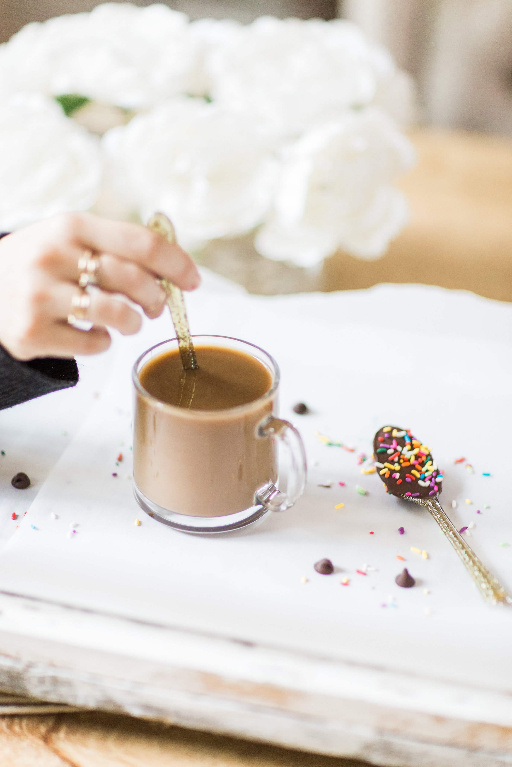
depth excess of the white flower at pixel (297, 71) over the glass mug at pixel (213, 453): 26 centimeters.
sensor-to-point (99, 609) distance: 54 centimeters.
the gold glitter spoon at pixel (175, 297) → the light brown coffee at pixel (204, 433) length: 8 centimeters.
